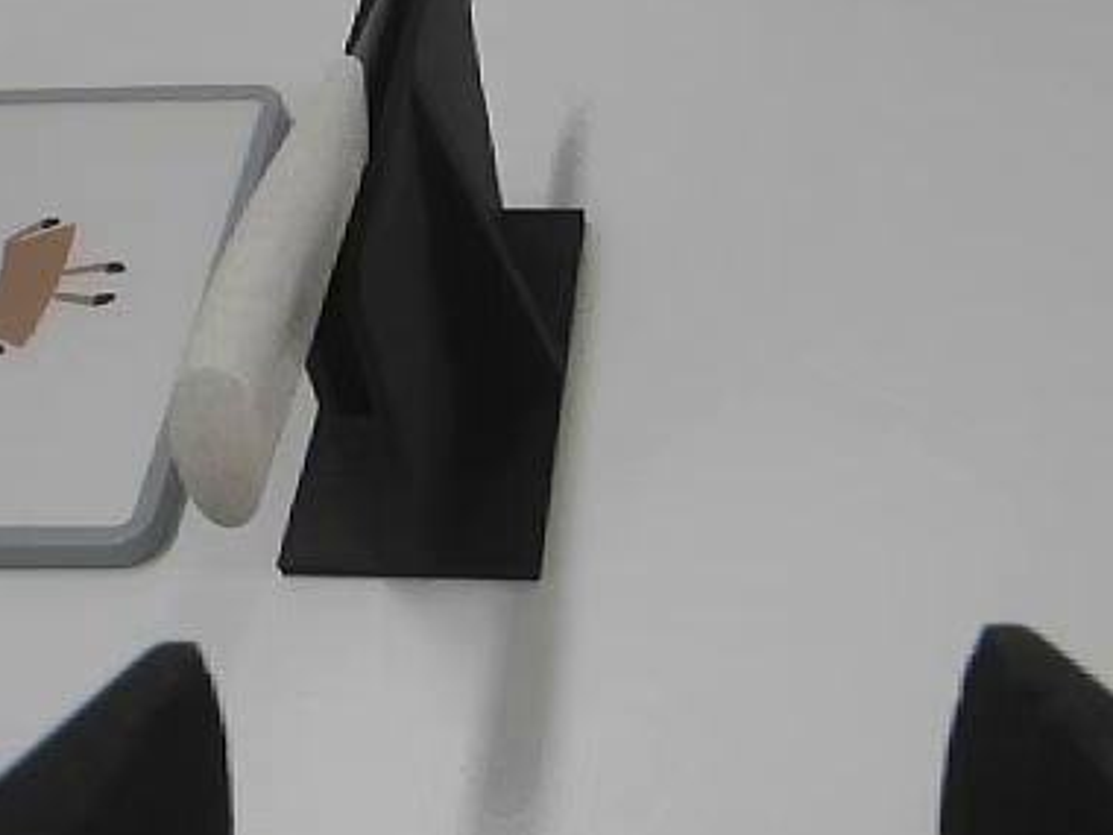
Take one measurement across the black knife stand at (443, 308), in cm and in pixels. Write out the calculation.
Physical size ≈ 17.1 cm
Edges: (408, 576), (477, 50)
Size in the image = √((477 - 408)² + (576 - 50)²) = 531 px
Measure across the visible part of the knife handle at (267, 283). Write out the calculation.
Physical size ≈ 2.3 cm
Edges: (218, 268), (321, 301)
Size in the image = √((321 - 218)² + (301 - 268)²) = 108 px
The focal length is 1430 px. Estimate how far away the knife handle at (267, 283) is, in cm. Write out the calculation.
Depth = focal length × physical size / size in the image = 1430 × 2.3 / 108 = 30.5 cm
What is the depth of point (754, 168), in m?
0.53
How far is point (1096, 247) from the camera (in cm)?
49.0
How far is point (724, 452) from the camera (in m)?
0.45
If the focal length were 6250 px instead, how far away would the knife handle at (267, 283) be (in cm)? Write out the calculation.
Depth = focal length × physical size / size in the image = 6250 × 2.3 / 108 = 133.1 cm
